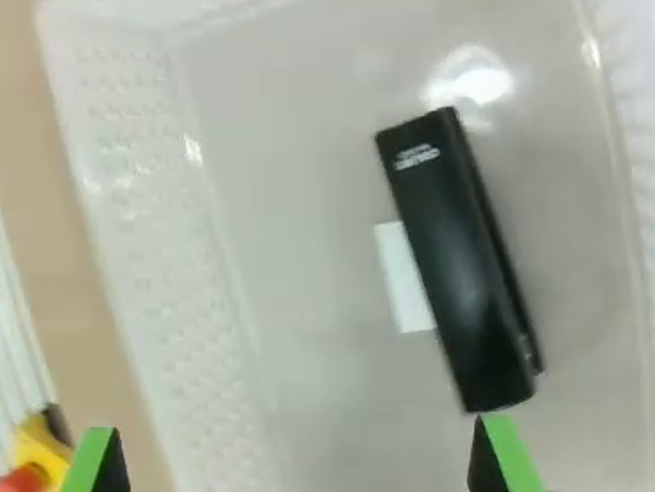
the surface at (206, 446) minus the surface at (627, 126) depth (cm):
4.2
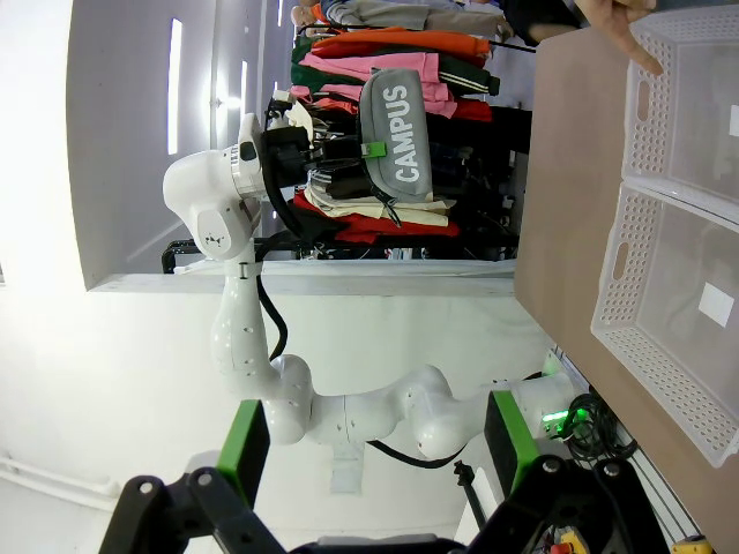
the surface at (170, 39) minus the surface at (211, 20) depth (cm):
-67.0
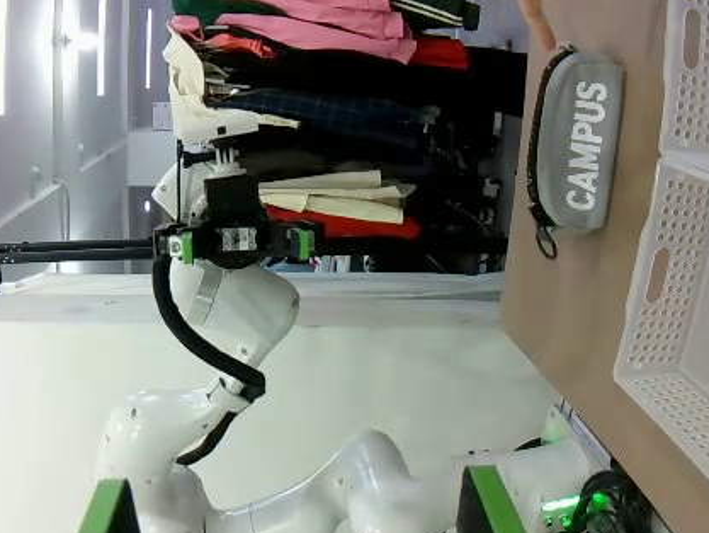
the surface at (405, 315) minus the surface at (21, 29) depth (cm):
-94.7
